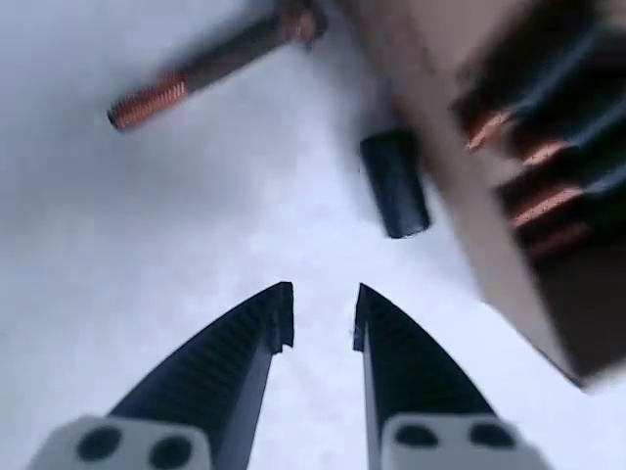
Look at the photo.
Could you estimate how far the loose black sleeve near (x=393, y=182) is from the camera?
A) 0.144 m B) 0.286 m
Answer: A
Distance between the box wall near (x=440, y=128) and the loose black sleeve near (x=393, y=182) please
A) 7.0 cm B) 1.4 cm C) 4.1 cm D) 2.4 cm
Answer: D
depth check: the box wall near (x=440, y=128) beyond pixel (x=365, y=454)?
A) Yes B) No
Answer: B
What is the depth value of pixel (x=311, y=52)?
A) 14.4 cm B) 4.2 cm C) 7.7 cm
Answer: A
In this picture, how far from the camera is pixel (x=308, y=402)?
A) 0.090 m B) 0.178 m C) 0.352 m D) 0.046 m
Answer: B
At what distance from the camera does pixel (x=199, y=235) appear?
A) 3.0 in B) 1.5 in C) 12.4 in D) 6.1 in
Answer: D
